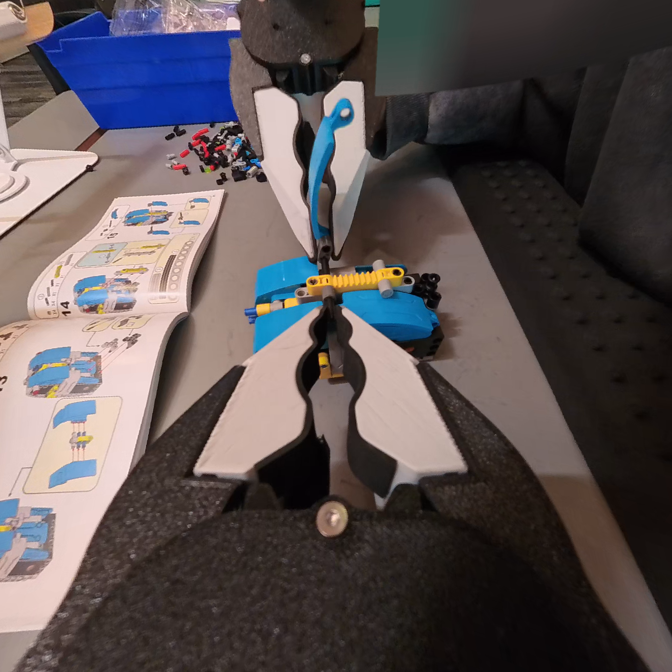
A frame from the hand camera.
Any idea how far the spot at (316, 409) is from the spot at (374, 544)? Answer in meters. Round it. about 0.14 meters
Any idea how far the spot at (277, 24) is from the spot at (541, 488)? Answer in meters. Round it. about 0.25 meters
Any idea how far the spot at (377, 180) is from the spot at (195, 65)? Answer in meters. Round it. about 0.31 meters
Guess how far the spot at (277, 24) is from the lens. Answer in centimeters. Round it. about 16 centimeters
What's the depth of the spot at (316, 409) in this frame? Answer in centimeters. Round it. about 18 centimeters
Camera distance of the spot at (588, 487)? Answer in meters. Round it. about 0.15 meters
